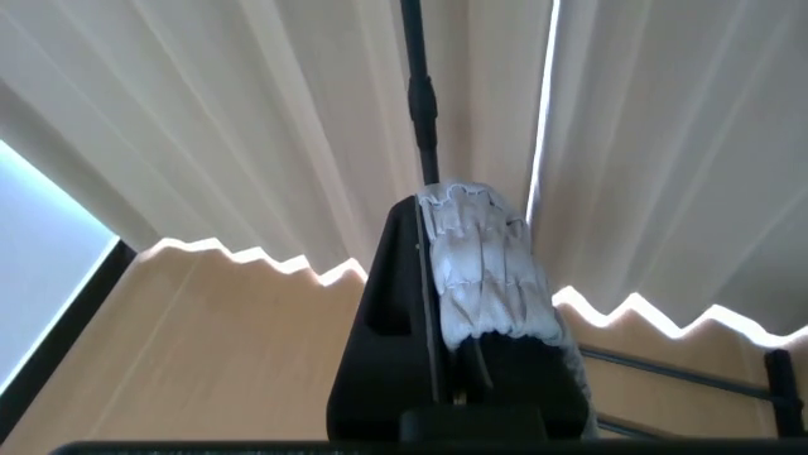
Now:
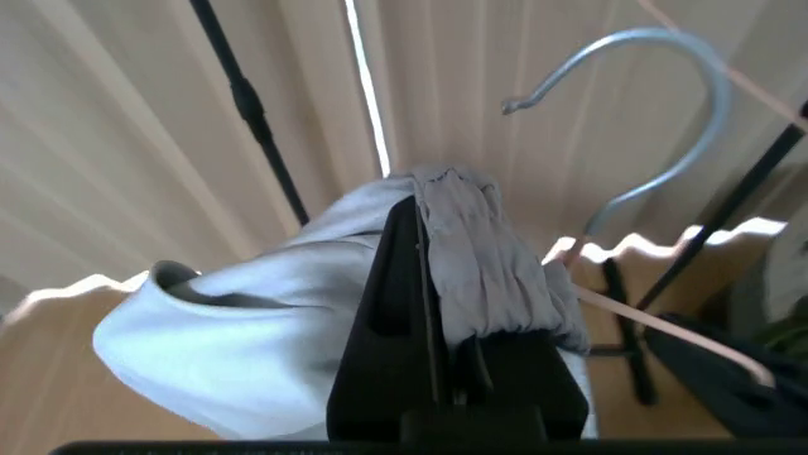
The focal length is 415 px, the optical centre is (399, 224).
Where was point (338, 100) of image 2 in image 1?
[503, 112]
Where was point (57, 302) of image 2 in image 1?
[179, 253]
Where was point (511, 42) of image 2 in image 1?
[746, 72]
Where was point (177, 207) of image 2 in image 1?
[303, 191]
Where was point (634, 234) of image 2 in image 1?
out of view
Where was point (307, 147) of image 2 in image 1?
[450, 155]
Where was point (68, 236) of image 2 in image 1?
[202, 198]
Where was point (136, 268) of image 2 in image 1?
[247, 242]
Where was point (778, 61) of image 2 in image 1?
out of view
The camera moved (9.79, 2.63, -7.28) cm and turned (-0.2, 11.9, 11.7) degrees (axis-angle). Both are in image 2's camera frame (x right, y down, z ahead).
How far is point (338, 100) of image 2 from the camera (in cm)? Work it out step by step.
In image 1: (503, 112)
Lens distortion: small
With the camera's turn undone = (503, 112) rotated by (0.2, -11.9, -11.7) degrees = (391, 103)
Parallax in x = 391 - 338 = 53 px
Pixels from centre = 391 - 399 = -8 px
Depth = (focal length * move right - pixels from centre * move ahead) / parallax = (415 * 9.79 - (-8) * (-7.28)) / 53 = (4062.85 - 58.24) / 53 = 4004.61 / 53 = 75.6 cm
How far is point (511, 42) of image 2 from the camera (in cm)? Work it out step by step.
In image 1: (746, 72)
Lens distortion: small
With the camera's turn undone = (746, 72) rotated by (0.2, -11.9, -11.7) degrees = (589, 39)
Parallax in x = 589 - 511 = 78 px
Pixels from centre = 589 - 399 = 190 px
Depth = (focal length * move right - pixels from centre * move ahead) / parallax = (415 * 9.79 - 190 * (-7.28)) / 78 = (4062.85 - (-1383.2)) / 78 = 5446.05 / 78 = 69.8 cm
